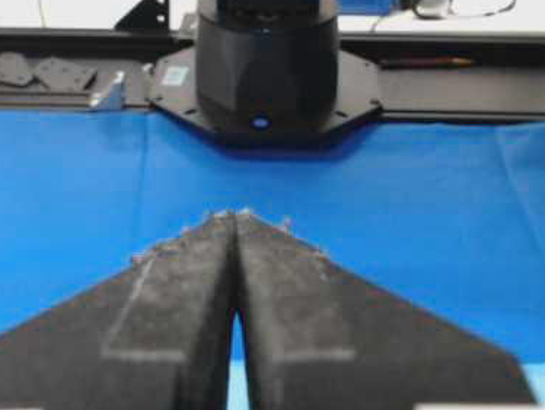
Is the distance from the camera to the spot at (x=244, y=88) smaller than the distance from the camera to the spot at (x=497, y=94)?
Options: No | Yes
Yes
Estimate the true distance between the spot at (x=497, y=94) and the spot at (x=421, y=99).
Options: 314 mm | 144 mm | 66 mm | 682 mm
66 mm
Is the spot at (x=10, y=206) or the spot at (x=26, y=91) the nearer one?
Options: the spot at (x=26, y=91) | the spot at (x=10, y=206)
the spot at (x=10, y=206)
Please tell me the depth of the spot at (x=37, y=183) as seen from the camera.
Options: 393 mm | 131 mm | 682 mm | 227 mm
682 mm
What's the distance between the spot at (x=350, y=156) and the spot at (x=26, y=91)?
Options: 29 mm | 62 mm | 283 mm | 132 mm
283 mm
